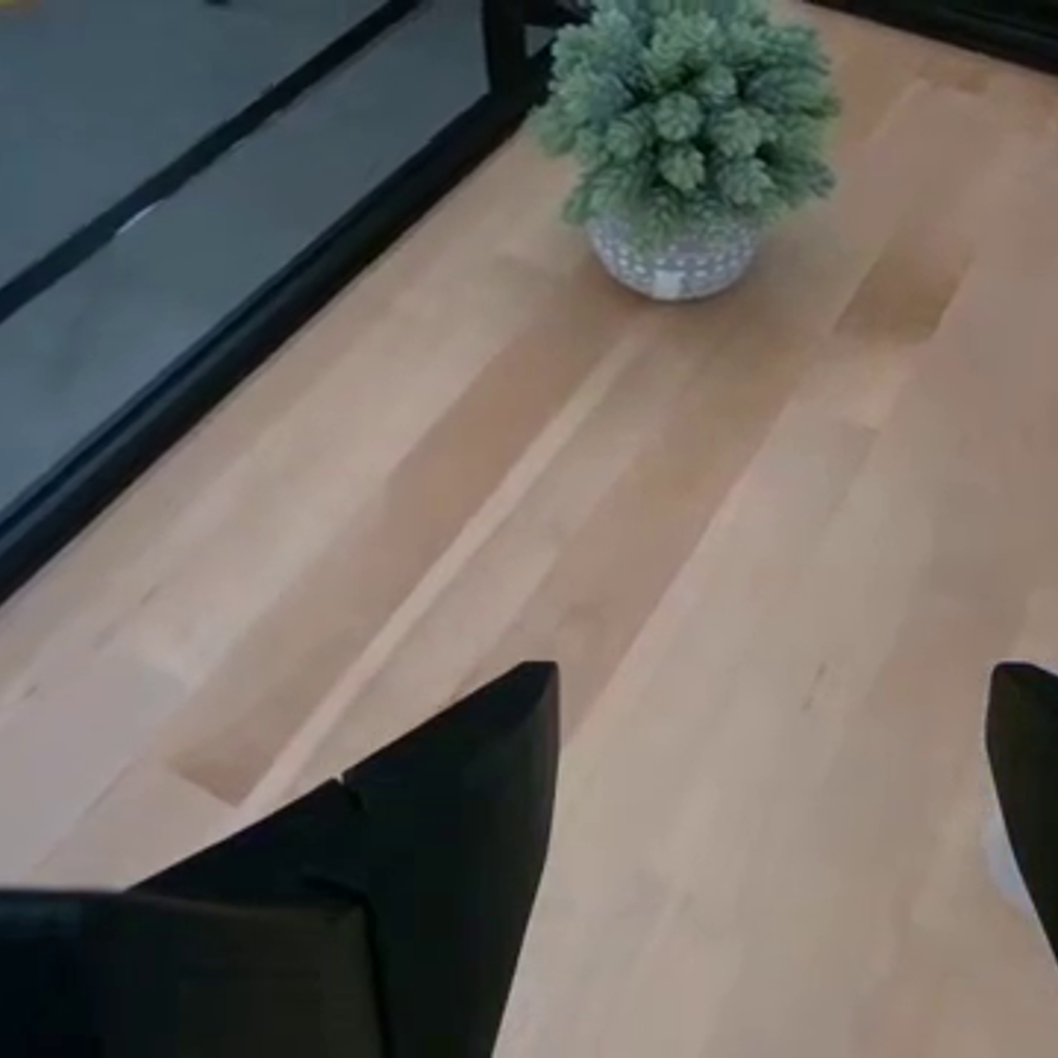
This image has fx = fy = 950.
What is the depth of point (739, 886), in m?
0.352
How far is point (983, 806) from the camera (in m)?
0.371
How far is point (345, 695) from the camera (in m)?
0.389
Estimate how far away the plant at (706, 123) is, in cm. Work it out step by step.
True size ≈ 14.2 cm
Edge pixels: (536, 123), (827, 123)
Size in the image = 827 - 536 = 291 px
Depth = focal length * true size / size in the image = 950 * 14.2 / 291 = 46.4 cm
